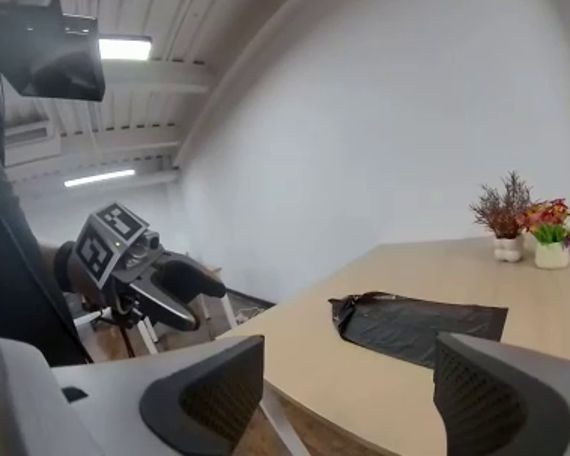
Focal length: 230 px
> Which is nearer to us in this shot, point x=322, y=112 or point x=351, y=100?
point x=351, y=100
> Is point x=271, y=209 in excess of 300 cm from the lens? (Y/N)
N
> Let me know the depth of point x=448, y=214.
91 cm
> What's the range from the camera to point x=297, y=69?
142 cm
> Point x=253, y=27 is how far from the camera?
154 cm
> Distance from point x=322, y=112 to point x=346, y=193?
56 cm
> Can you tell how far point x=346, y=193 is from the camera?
137 cm
